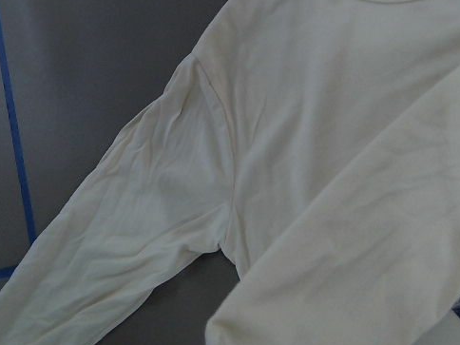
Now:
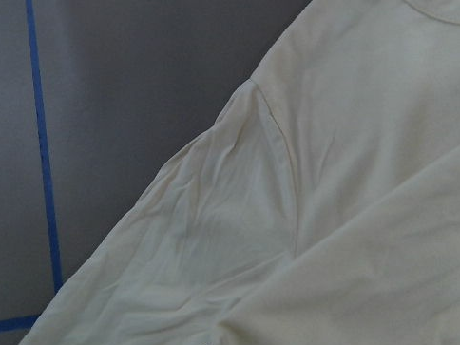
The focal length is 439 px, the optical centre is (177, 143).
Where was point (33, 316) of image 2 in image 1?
[11, 267]
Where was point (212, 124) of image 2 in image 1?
[160, 94]
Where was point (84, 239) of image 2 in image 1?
[53, 198]
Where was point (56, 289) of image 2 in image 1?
[31, 242]
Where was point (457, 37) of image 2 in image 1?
[368, 13]
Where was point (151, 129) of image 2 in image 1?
[108, 98]
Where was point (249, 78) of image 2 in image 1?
[190, 52]
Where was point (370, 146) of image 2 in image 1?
[293, 111]
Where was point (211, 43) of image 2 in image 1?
[159, 17]
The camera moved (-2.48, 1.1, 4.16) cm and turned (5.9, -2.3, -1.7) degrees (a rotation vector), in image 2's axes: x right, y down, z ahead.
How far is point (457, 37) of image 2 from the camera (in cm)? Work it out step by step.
Same point in image 1: (368, 13)
Lens distortion: small
Without the rotation = (368, 13) rotated by (-5.9, 2.3, 1.7) degrees = (388, 65)
Disparity in x = 388 - 457 = -69 px
Pixels from centre = 388 - 177 = 211 px
Depth = (focal length * move right - pixels from centre * move ahead) / disparity = (439 * (-2.48) - 211 * 4.16) / (-69) = (-1088.72 - 877.76) / (-69) = -1966.48 / (-69) = 28.5 cm
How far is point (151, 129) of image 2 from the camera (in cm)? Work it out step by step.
Same point in image 1: (108, 98)
Lens distortion: small
Without the rotation = (108, 98) rotated by (-5.9, 2.3, 1.7) degrees = (127, 142)
Disparity in x = 127 - 151 = -24 px
Pixels from centre = 127 - 177 = -50 px
Depth = (focal length * move right - pixels from centre * move ahead) / disparity = (439 * (-2.48) - (-50) * 4.16) / (-24) = (-1088.72 - (-208)) / (-24) = -880.72 / (-24) = 36.7 cm
